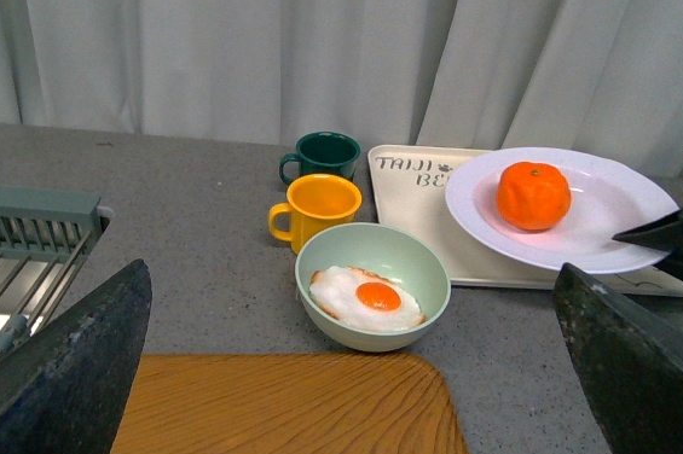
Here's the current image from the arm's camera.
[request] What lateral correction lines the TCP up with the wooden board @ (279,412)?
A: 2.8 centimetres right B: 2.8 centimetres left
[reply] B: 2.8 centimetres left
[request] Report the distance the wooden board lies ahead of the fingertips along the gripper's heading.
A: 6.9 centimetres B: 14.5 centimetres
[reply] B: 14.5 centimetres
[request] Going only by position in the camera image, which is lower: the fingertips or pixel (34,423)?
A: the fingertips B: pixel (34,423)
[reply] B: pixel (34,423)
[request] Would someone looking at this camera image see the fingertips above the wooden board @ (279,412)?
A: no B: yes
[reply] B: yes
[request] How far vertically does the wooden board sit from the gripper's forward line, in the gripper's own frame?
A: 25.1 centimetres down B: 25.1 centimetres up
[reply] A: 25.1 centimetres down
